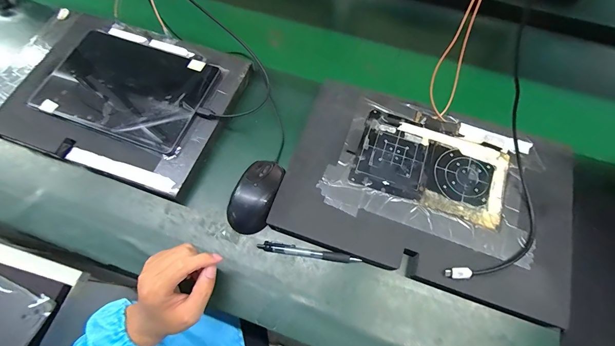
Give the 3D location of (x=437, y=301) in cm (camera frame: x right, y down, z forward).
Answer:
(17.1, 16.9, 39.5)

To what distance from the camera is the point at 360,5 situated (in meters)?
0.724

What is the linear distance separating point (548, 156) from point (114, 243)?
0.634 metres

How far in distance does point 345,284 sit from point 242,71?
1.212 feet

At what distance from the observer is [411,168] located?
435 mm

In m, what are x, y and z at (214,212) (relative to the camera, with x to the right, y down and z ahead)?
(-0.135, 0.058, 0.436)

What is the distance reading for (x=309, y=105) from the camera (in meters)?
0.485

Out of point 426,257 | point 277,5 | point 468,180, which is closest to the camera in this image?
point 426,257

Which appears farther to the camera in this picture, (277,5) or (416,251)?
(277,5)

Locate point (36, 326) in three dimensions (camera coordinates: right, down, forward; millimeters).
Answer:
(-395, 224, 438)

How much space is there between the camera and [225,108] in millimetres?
474

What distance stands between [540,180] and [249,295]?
0.429 metres

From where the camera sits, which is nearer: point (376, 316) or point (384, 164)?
point (376, 316)

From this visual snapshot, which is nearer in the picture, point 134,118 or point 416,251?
point 416,251

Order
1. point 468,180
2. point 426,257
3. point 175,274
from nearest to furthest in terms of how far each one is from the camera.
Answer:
1. point 175,274
2. point 426,257
3. point 468,180

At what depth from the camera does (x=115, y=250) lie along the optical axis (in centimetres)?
41.3

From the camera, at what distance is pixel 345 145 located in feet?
1.463

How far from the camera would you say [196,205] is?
44.1 cm

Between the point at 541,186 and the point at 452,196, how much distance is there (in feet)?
0.412

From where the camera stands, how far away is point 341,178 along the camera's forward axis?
1.403 feet

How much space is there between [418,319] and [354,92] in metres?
0.341

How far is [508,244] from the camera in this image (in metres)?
0.391

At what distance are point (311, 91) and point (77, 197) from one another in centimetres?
38.9
